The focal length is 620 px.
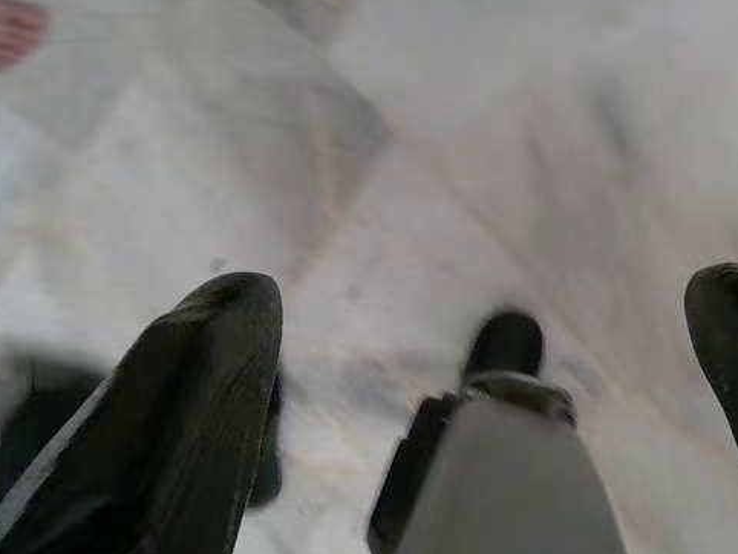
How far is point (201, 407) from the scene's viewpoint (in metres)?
0.069

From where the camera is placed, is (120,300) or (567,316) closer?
(567,316)

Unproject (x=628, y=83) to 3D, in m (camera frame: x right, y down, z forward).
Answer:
(0.269, -0.202, 0.623)

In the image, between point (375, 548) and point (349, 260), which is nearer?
point (375, 548)

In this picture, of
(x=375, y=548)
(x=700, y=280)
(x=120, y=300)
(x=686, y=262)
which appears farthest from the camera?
(x=120, y=300)

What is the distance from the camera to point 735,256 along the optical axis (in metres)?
0.601

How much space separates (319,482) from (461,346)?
21.9 centimetres

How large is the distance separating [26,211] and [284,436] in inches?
18.23

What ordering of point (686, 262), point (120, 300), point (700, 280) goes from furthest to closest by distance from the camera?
point (120, 300) → point (686, 262) → point (700, 280)

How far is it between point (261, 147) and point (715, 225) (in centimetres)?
51.0

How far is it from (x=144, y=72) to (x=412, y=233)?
42.7cm

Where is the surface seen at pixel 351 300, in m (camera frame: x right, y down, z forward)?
(-0.020, 0.024, 0.690)

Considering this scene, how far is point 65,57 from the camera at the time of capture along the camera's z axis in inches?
33.02

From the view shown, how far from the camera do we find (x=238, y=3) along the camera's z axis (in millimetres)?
784

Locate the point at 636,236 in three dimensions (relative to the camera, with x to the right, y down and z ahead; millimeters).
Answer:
(272, -42, 620)

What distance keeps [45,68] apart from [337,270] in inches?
19.95

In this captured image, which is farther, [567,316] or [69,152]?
[69,152]

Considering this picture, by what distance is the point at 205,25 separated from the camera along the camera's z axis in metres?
0.794

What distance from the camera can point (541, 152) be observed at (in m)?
0.640

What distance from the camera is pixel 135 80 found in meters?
0.815

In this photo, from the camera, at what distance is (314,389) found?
701mm

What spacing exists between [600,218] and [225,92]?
47.6 cm

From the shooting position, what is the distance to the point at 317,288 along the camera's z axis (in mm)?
701
